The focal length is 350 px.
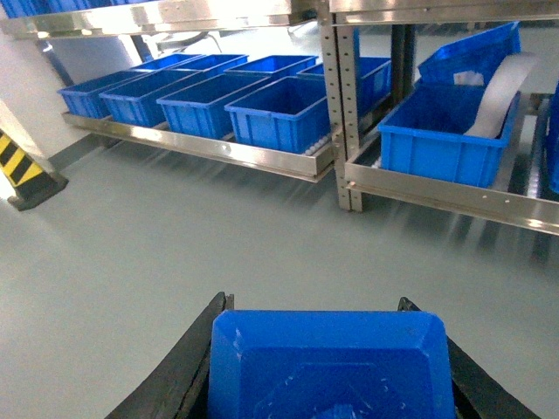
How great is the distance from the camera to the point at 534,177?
1.093 meters

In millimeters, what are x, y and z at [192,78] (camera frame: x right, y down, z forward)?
(-552, -816, 2039)

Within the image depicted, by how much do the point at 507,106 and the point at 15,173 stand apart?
2.628 metres

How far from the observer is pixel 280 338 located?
0.065m

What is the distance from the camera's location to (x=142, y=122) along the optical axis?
6.131ft

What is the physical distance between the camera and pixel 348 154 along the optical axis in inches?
54.19

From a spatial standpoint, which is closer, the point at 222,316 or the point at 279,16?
the point at 222,316

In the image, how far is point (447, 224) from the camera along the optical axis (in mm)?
1438

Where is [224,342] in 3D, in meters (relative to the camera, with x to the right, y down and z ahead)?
(-0.012, 0.024, 0.067)

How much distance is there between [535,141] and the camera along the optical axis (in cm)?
127.4

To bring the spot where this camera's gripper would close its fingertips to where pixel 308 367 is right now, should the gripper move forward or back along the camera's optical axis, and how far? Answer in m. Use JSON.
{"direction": "back", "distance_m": 0.038}

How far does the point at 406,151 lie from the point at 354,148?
11.14 inches

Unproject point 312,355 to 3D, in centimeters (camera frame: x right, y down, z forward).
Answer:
(0.4, 2.5, 6.3)

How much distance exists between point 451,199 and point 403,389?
114.6cm

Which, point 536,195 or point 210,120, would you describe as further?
point 210,120

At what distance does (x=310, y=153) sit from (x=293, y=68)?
0.845 metres

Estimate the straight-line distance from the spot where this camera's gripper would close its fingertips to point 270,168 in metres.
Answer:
1.372

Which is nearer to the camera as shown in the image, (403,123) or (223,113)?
(403,123)

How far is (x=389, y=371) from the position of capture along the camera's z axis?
0.062 m

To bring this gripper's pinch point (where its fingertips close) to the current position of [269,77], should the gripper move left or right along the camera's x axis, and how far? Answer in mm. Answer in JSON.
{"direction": "left", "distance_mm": 101}

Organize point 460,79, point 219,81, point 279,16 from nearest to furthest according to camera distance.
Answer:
point 279,16
point 460,79
point 219,81

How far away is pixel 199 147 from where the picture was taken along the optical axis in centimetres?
164.7

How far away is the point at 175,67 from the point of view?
7.793 ft

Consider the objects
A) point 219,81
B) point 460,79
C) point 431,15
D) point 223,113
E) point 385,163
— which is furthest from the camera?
point 219,81

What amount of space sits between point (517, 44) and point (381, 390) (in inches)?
68.34

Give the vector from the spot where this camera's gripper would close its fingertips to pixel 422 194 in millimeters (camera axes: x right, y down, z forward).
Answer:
(428, -100, 1038)

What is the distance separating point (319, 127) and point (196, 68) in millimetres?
1515
